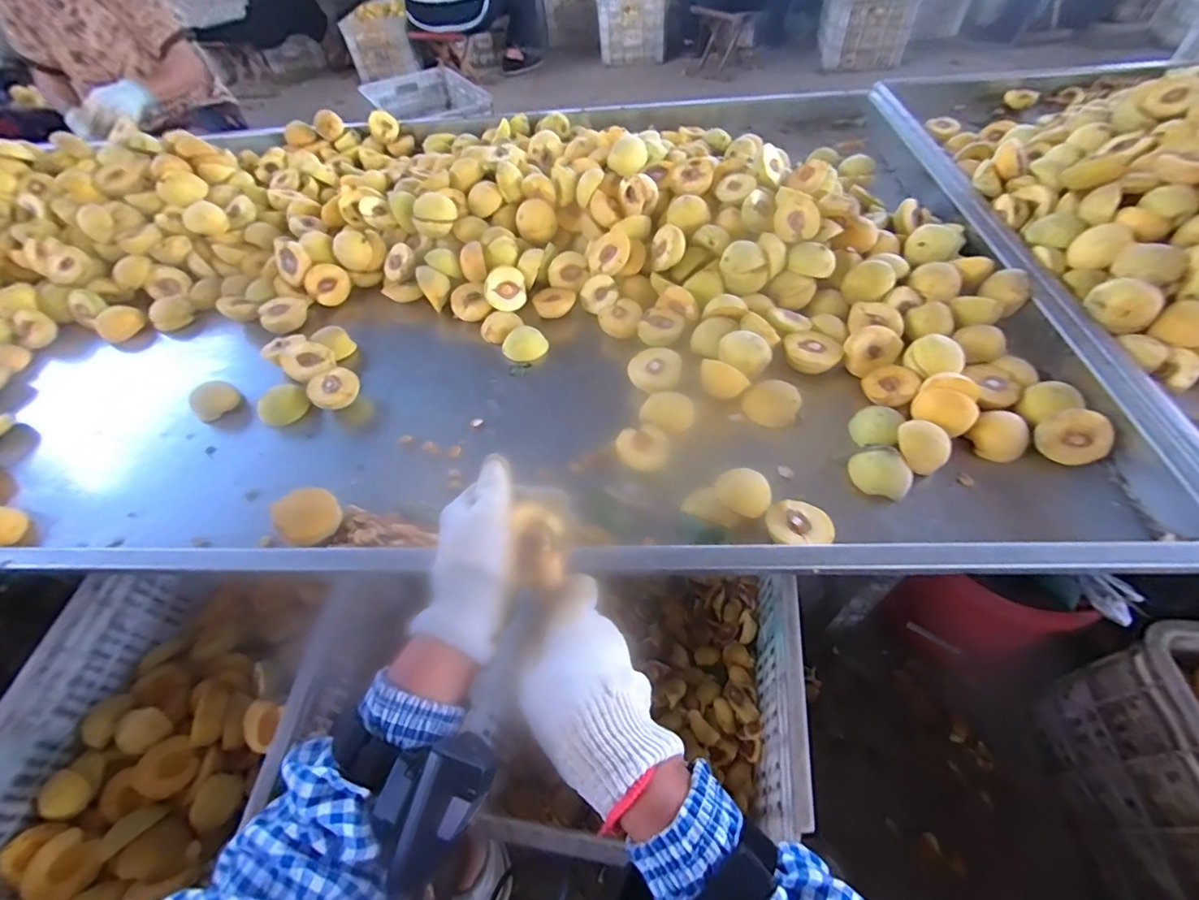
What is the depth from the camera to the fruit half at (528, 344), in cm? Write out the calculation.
Opposite edges: (501, 345), (549, 345)
Physical size across the line of sight ≈ 6.7 cm
Size in the image = 549 − 501 = 48 px
Focal length ≈ 510 px
Depth = focal length × physical size / size in the image = 510 × 6.7 / 48 = 71.2 cm
